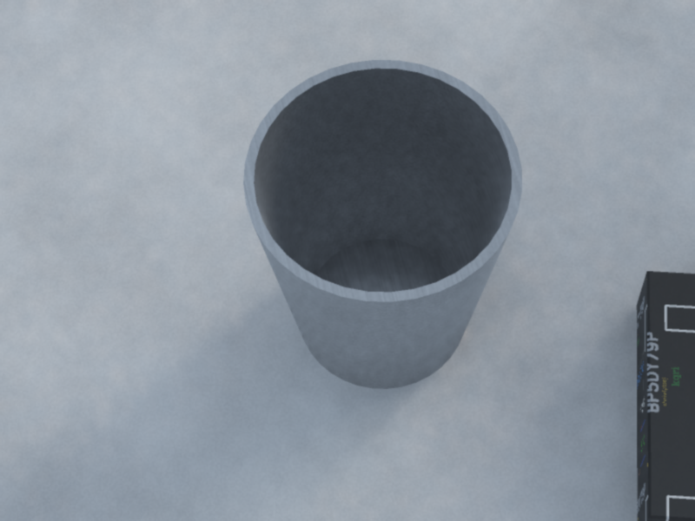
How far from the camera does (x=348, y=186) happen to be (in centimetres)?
56.1

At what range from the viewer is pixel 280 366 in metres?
0.57

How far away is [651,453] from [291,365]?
0.12 meters

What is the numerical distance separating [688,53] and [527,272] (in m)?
0.11

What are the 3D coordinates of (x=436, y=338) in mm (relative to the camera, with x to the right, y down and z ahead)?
(27, 23, 529)

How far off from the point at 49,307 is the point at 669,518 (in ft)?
0.70

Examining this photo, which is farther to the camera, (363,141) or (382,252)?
(382,252)

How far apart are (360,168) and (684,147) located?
0.12 m

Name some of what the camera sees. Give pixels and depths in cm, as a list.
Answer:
- cup (382, 213): 57.6 cm

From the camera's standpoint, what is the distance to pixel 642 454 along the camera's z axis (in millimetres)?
541

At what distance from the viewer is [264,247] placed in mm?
496

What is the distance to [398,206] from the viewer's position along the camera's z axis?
1.876ft

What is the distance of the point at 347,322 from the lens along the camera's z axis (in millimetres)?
505

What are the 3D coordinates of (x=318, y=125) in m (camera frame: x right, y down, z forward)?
(-0.009, -0.041, 0.530)

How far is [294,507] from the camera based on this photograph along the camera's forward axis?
0.55 meters

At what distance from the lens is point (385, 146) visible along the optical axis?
1.795 feet

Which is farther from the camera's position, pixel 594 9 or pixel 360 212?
pixel 594 9

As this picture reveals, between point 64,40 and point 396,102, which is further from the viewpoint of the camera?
point 64,40
